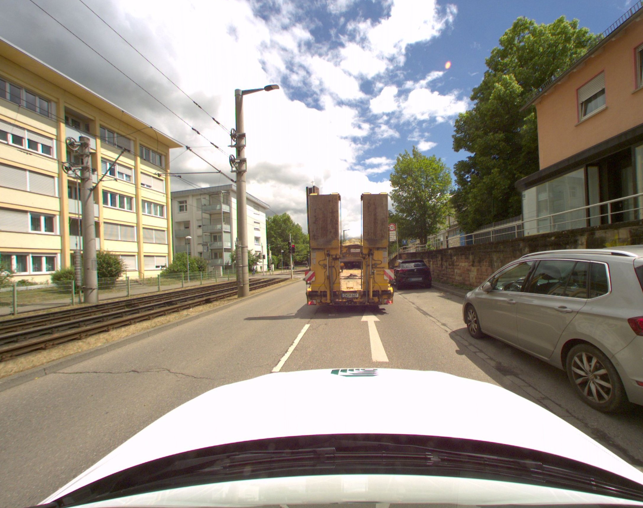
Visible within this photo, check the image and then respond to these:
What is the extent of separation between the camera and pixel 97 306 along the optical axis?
44.4 ft

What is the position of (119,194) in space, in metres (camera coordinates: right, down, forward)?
(-17.32, -5.02, 27.02)

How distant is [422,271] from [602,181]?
300 inches

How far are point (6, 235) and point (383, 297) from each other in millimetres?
23344

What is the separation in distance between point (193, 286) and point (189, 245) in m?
30.7

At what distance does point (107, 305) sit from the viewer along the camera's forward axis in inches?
546

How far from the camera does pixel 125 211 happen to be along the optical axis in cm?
2734

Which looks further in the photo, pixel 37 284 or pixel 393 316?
pixel 37 284

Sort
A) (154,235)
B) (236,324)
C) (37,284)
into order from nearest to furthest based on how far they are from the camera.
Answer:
(236,324) → (37,284) → (154,235)

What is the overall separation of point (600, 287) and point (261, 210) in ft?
182

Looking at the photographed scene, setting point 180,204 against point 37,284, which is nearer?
point 37,284

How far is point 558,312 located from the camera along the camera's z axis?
2925mm

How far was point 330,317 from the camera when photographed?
7.85 m

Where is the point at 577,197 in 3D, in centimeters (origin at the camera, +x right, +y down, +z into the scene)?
(907, -200, 929)

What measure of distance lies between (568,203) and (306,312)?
10.1 metres

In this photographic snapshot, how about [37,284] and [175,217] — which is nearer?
[37,284]

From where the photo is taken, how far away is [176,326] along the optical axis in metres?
7.40

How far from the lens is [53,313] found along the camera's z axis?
38.6 ft

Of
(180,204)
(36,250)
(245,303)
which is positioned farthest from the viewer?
(180,204)

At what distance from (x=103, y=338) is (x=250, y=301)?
522 cm

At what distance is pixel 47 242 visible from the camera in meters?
21.4

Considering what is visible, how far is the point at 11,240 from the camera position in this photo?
63.9 ft

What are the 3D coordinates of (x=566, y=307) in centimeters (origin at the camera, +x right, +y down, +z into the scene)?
(265, 57, 282)
